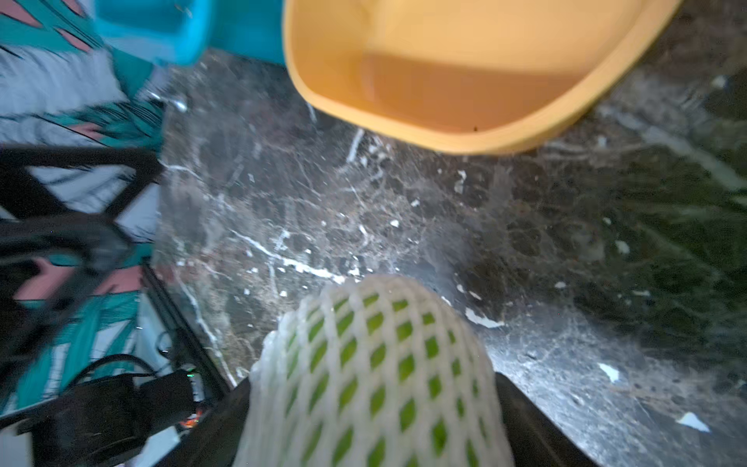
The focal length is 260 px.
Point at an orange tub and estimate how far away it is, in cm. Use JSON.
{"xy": [460, 76], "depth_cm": 15.2}
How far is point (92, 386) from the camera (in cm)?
29.6
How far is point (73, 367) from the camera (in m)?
0.519
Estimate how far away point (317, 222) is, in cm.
23.2
